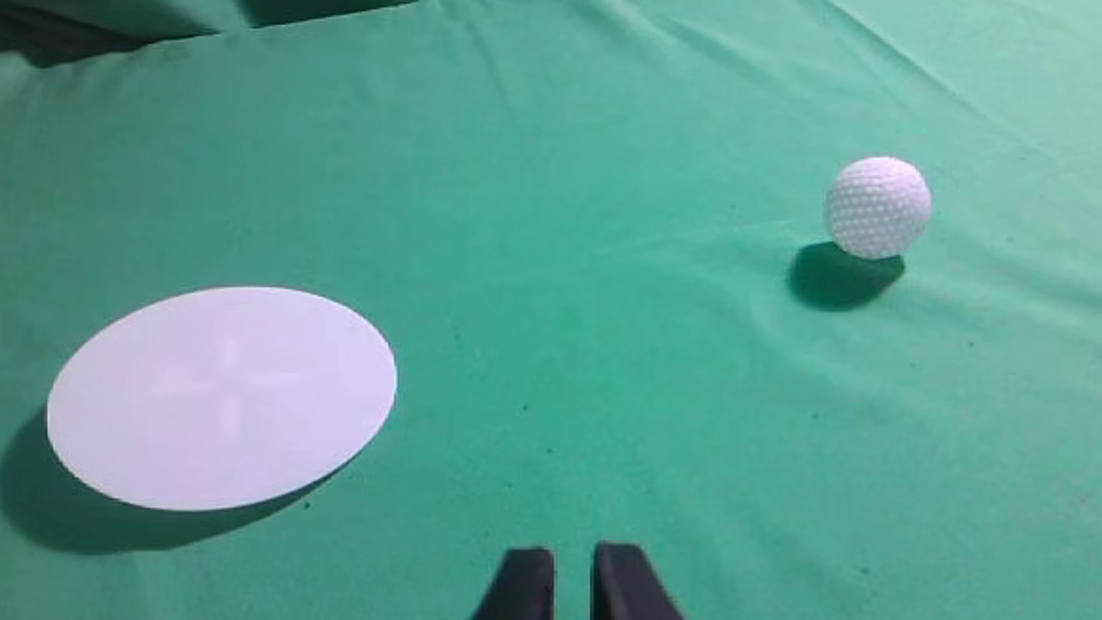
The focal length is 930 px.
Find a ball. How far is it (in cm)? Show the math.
Location: (876, 206)
Edge pixels: (879, 156), (879, 259)
Apparent size = 259 - 156 = 103 px
True size ~ 3.9 cm
Distance from the camera = focal length * true size / apparent size = 930 * 3.9 / 103 = 35.2 cm
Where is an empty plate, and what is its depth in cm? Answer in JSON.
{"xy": [221, 394], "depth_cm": 34.1}
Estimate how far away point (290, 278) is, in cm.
40.7
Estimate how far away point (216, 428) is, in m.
0.328
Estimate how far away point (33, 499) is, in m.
0.317
